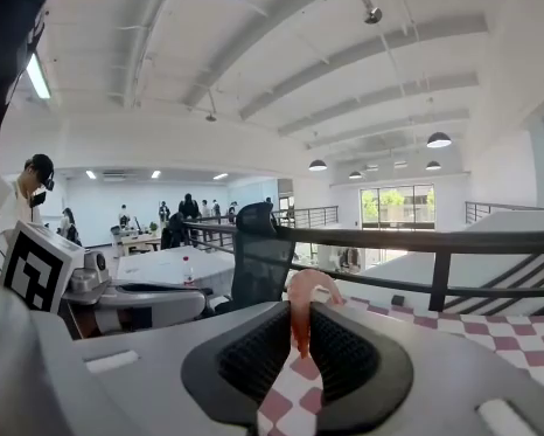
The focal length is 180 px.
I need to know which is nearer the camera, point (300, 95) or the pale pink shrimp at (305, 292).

The pale pink shrimp at (305, 292)

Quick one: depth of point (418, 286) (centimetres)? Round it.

54cm

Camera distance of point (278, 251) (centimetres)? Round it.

84cm

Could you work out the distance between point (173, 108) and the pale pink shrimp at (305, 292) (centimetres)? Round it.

462cm

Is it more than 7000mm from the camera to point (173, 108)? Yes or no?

No

